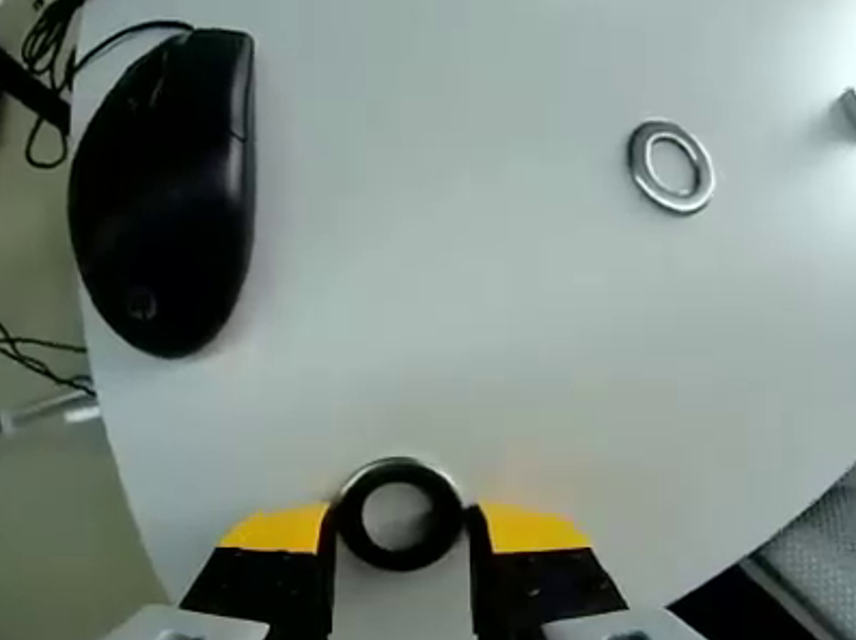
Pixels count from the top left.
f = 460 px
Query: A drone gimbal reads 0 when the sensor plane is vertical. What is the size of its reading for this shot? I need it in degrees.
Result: 84
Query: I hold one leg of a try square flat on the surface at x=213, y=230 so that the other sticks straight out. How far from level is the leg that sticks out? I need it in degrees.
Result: 69
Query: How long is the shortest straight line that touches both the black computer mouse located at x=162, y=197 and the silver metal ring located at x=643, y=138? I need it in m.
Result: 0.128
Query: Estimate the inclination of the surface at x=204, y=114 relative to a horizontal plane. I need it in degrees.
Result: 6
